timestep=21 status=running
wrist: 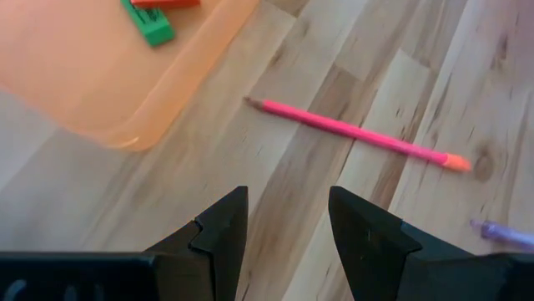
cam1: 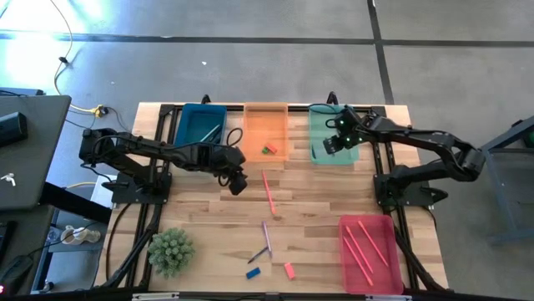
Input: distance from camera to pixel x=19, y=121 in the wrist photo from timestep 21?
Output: It's roughly 166 mm from the lens.
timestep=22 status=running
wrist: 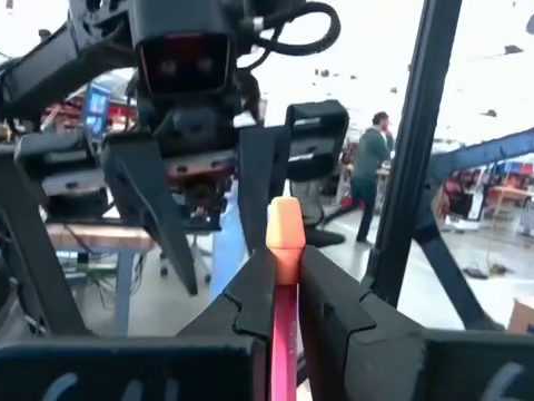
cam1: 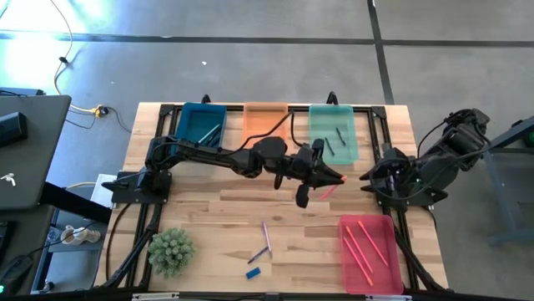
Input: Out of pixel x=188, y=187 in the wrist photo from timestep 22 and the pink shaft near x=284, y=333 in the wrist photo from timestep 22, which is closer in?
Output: Looks like the pink shaft near x=284, y=333 in the wrist photo from timestep 22.
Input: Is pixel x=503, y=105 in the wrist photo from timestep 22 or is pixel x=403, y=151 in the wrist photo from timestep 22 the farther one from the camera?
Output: Pixel x=503, y=105 in the wrist photo from timestep 22 is the farther one.
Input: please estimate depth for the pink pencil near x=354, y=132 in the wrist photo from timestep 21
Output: About 204 mm.
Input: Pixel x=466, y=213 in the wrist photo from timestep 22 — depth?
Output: The depth is 5264 mm.
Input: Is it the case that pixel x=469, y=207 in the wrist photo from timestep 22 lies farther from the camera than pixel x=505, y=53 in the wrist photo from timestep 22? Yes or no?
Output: Yes.
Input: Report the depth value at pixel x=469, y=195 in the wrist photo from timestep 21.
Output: Looks like 214 mm.
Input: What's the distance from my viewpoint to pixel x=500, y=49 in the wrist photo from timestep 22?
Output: Looks like 4311 mm.
